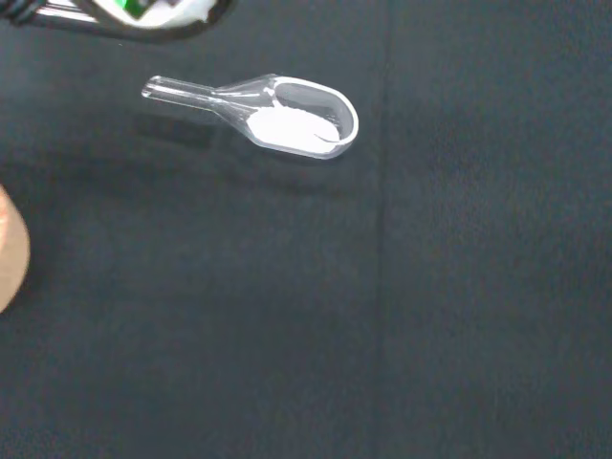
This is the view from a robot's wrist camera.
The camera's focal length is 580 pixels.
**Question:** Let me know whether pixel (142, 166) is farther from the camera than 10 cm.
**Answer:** yes

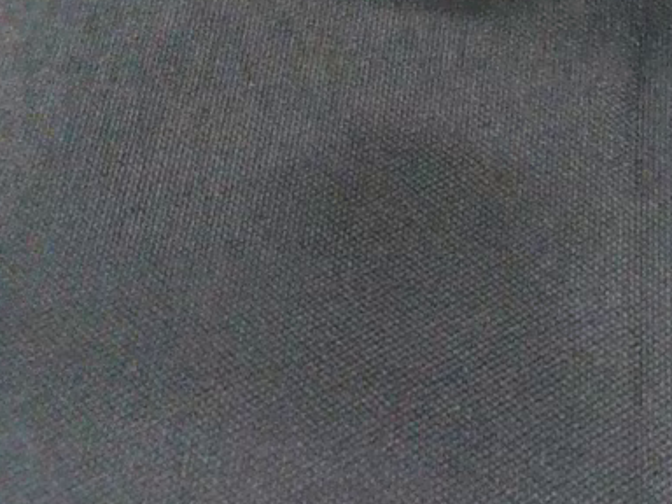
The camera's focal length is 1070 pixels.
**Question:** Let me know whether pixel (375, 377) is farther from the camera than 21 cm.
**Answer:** no

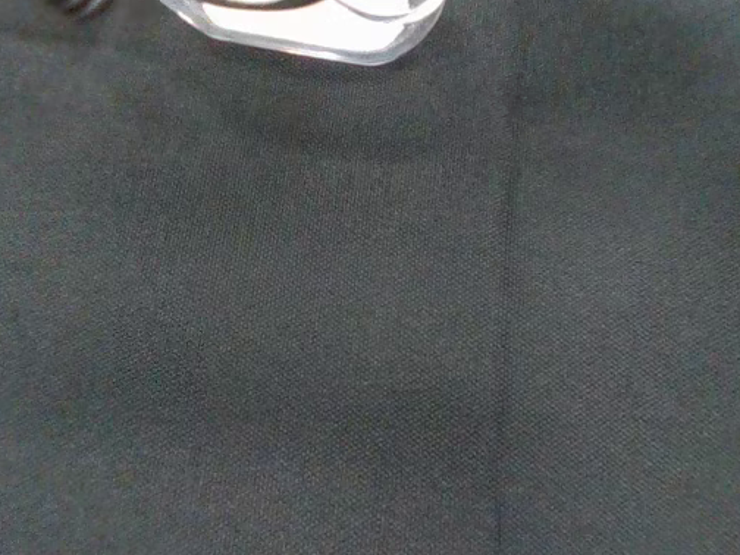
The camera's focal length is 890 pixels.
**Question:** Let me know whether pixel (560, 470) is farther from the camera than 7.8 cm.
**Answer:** yes

